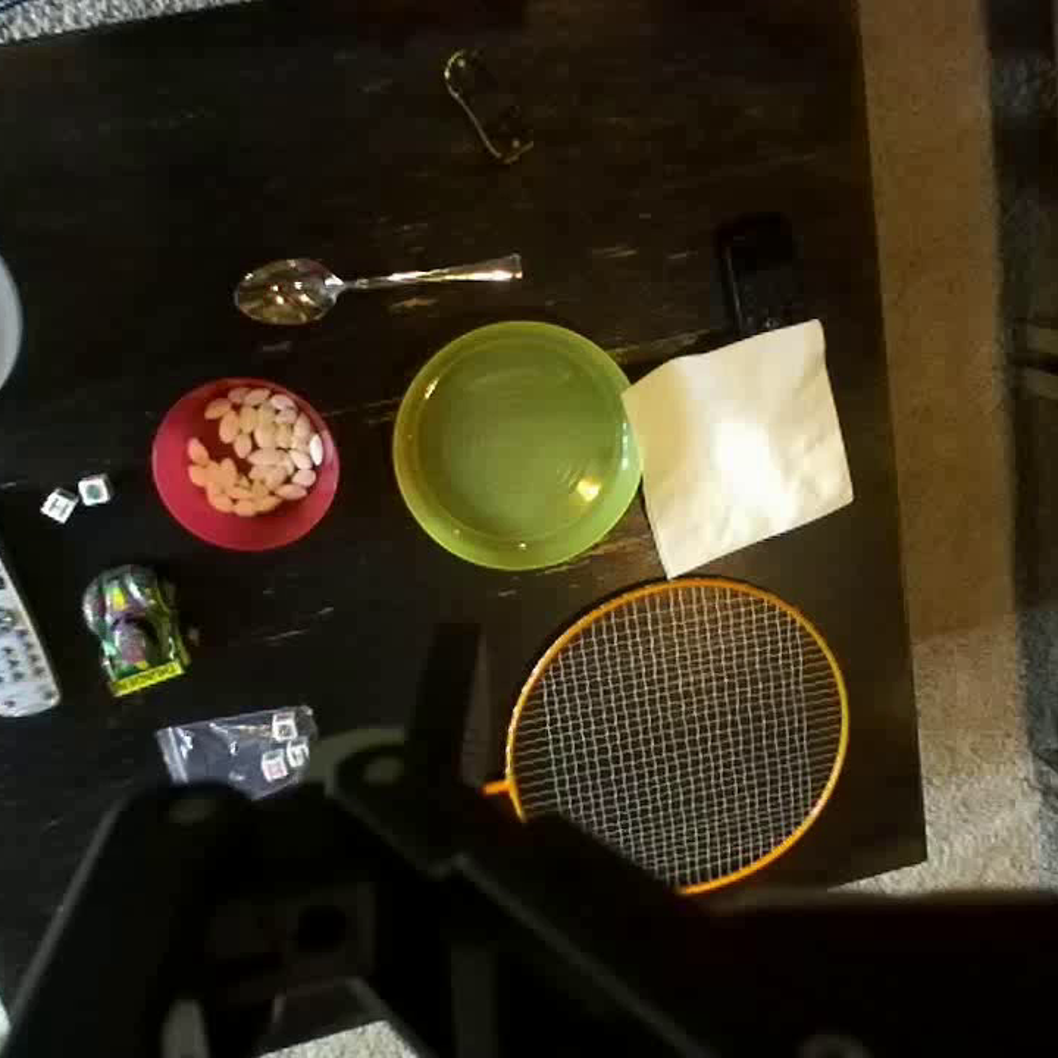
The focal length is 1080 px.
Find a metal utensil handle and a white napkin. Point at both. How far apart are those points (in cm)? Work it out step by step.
Metal utensil handle: pixel (500, 269), depth ~ 76.1 cm
White napkin: pixel (728, 409), depth ~ 81.5 cm
Offset across the image ~ 19.2 cm
Depth offset = 81.5 - 76.1 = 5.4 cm
Total distance = sqrt(offset across the image**2 + depth offset**2) = sqrt(19.2**2 + 5.4**2) = 19.9 cm
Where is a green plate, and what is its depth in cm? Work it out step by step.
Position in the image: (513, 438)
Opposite edges: (494, 325), (533, 568)
Apparent span = sqrt((533 - 494)**2 + (568 - 325)**2) = 246 px
Physical span ~ 18.3 cm
Distance = focal length * physical span / apparent span = 1080 * 18.3 / 246 = 80.3 cm
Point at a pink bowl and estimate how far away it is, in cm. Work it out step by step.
Position in the image: (271, 531)
Opposite edges: (152, 464), (338, 464)
Apparent span = 338 - 152 = 186 px
Physical span ~ 12.6 cm
Distance = focal length * physical span / apparent span = 1080 * 12.6 / 186 = 73.2 cm
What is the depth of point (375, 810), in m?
0.11
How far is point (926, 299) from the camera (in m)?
1.26
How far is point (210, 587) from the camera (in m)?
0.80
